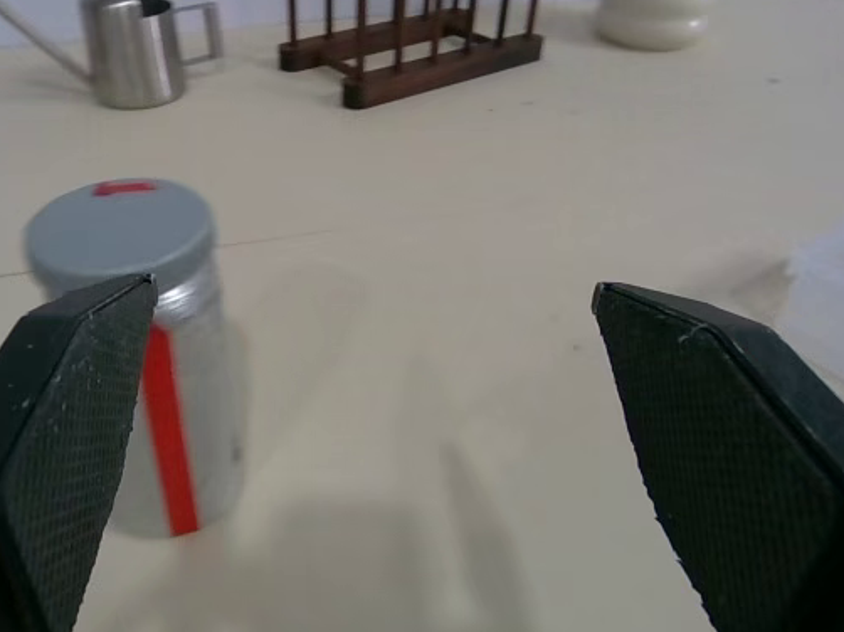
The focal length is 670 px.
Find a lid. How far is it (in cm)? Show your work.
Position in the image: (105, 231)
Edges: (26, 235), (214, 235)
Size in the image = 214 - 26 = 188 px
Physical size ≈ 4.6 cm
Depth = focal length × physical size / size in the image = 670 × 4.6 / 188 = 16.4 cm
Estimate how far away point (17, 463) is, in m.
0.061
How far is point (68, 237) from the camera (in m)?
0.163
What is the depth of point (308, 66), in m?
0.524
